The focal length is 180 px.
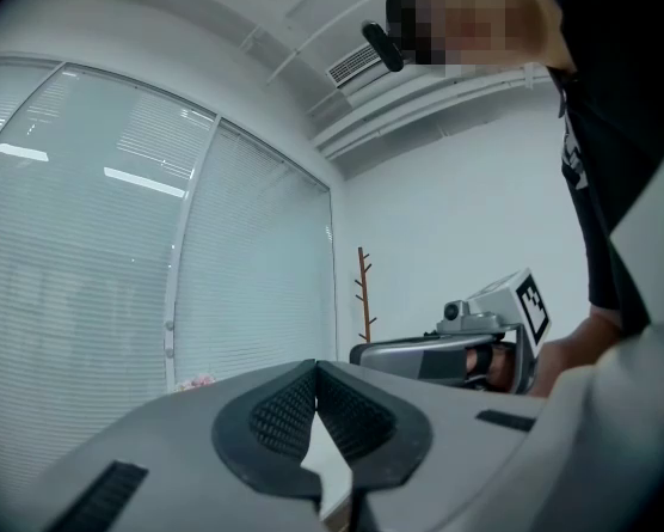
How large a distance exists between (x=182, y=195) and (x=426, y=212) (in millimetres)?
1632

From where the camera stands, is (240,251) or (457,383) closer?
(457,383)

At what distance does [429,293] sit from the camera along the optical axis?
1.25m

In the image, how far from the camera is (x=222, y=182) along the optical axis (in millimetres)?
825

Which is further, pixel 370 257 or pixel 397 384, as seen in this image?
pixel 370 257

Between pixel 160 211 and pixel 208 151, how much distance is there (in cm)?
46.3

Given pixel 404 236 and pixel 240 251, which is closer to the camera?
pixel 240 251

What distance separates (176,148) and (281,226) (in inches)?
29.18

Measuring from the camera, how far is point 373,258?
5.139ft

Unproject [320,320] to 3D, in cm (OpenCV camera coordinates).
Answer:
(-7.8, 39.3, 124.8)

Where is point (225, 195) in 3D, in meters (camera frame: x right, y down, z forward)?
(-0.560, -0.382, 0.827)

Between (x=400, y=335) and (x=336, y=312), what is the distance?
20.81 inches

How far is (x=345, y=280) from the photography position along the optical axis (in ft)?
5.14

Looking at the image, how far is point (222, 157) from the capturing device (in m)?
0.84

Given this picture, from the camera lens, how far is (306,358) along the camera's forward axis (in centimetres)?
107.2

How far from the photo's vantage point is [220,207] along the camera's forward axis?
0.80 m

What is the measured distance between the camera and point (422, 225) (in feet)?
4.53

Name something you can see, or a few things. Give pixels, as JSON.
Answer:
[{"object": "flowers", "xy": [195, 381]}]
